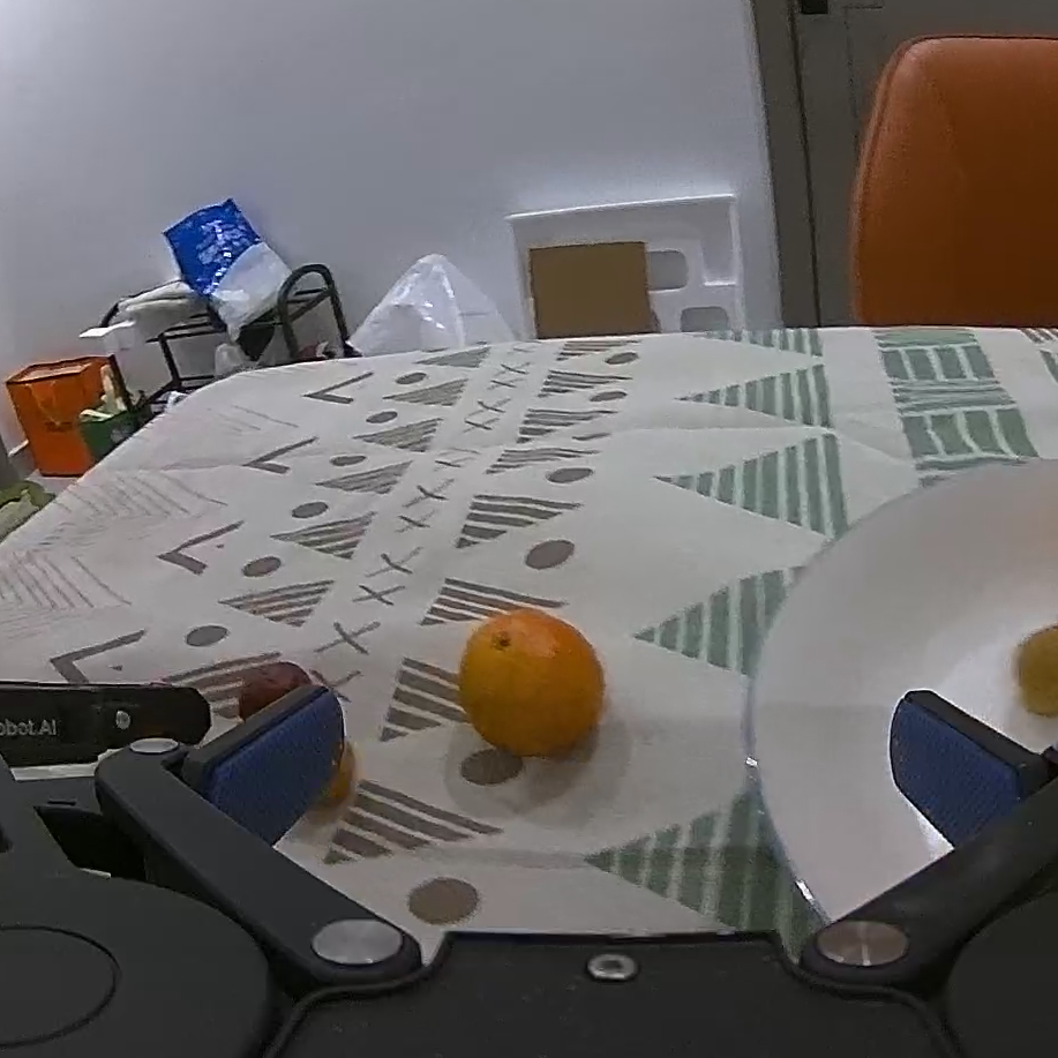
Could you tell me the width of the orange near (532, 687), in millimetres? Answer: 40 millimetres
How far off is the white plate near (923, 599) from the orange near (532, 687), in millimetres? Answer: 113 millimetres
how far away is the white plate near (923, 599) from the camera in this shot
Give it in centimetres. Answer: 24 centimetres
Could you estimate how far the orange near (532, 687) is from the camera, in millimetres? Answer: 225 millimetres
